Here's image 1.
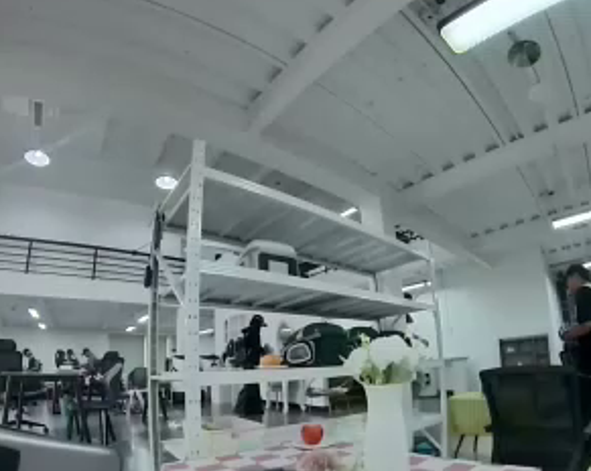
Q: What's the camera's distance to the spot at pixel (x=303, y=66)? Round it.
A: ~6ft.
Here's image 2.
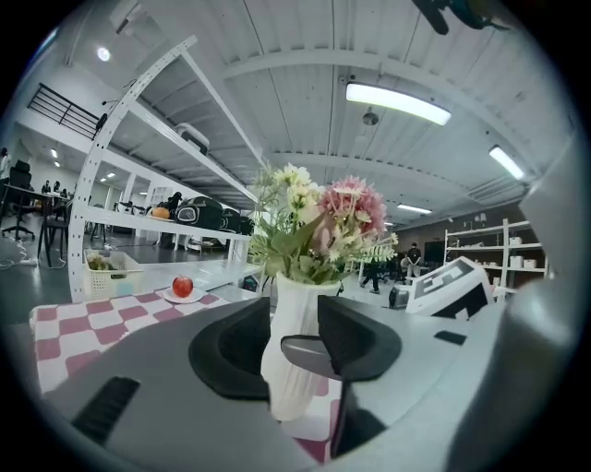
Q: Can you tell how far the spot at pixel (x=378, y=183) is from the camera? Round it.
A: ~11ft.
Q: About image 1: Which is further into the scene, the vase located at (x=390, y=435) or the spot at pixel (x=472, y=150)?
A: The spot at pixel (x=472, y=150).
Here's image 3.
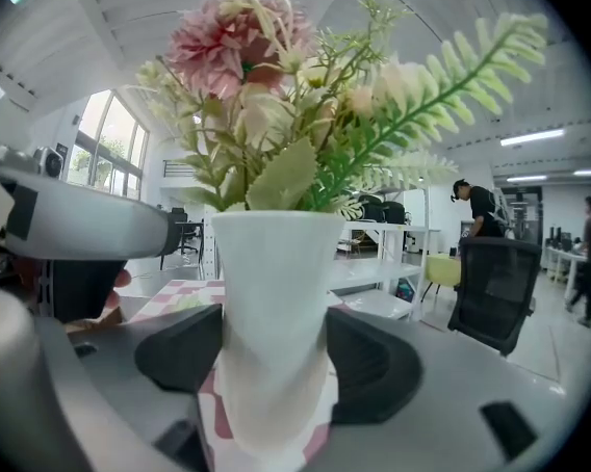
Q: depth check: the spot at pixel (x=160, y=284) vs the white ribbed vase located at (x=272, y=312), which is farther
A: The spot at pixel (x=160, y=284).
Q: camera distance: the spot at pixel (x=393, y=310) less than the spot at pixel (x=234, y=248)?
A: No.
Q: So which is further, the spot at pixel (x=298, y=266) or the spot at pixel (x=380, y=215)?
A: The spot at pixel (x=380, y=215).
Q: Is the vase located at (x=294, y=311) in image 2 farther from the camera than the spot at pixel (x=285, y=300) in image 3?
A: Yes.
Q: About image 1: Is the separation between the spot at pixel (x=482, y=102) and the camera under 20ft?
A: Yes.
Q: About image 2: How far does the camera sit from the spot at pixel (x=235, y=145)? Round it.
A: ~4ft.
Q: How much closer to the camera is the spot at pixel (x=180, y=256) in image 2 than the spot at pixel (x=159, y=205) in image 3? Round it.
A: 6ft.
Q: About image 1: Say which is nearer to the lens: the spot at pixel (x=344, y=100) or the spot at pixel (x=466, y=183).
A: The spot at pixel (x=344, y=100).
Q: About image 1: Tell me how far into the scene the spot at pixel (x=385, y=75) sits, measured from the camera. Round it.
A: ~7ft.
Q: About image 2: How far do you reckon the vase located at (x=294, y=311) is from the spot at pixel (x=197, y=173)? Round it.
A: ~4ft.
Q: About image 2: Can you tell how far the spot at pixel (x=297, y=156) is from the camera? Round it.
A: ~9ft.
